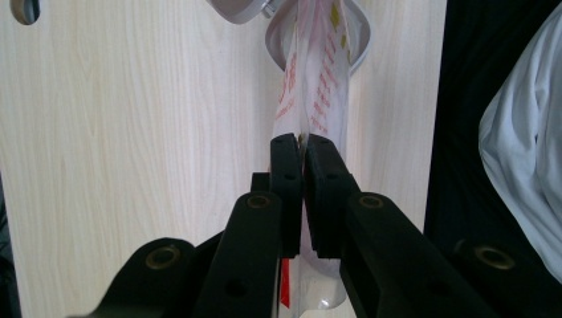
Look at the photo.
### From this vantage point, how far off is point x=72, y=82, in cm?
38.1 cm

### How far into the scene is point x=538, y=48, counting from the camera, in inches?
11.7 in

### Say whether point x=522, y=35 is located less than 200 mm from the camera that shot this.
No

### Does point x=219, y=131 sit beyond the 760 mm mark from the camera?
No

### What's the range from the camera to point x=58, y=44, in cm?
37.6 cm

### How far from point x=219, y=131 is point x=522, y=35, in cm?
37.8 cm

